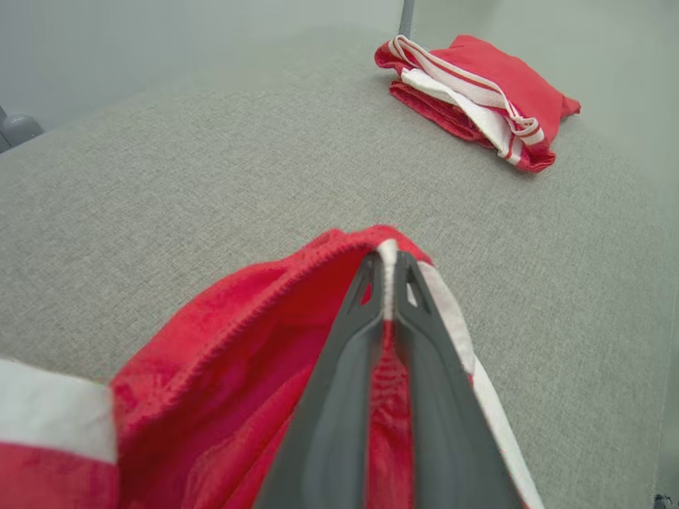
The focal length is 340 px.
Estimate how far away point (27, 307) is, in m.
0.162
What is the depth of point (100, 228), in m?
0.196
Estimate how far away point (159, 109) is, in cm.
28.5
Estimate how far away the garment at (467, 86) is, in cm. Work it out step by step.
Real size ≈ 18.1 cm
Edges: (384, 43), (556, 133)
Size in the image = √((556 - 384)² + (133 - 43)²) = 194 px
Distance = focal length × real size / size in the image = 340 × 18.1 / 194 = 31.7 cm
